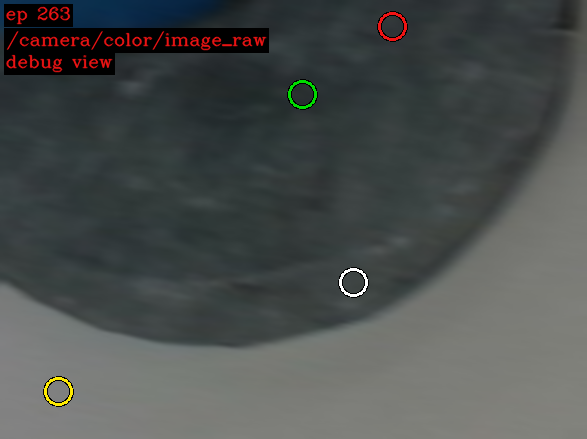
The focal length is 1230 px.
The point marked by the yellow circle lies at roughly 14.0 cm from the camera.
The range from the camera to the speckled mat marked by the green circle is 13.8 cm.
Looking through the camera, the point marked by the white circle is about 13.6 cm away.
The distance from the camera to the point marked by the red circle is 13.9 cm.
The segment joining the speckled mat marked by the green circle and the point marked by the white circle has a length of 2.2 cm.
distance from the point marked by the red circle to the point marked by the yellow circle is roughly 5.6 cm
